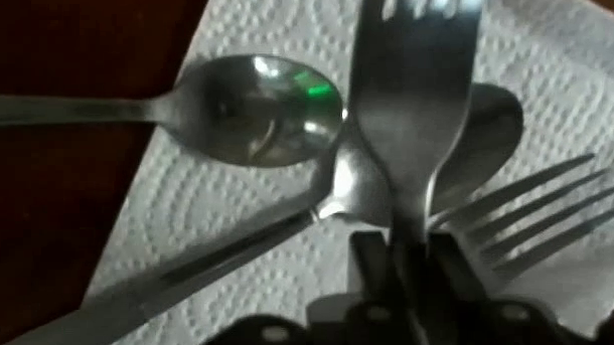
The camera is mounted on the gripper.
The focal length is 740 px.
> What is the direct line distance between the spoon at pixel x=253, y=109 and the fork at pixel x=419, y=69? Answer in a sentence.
I get 2 inches.
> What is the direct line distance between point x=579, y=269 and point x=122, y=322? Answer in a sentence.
I get 5 inches.
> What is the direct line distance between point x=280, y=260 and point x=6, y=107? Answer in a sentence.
I get 3 inches.
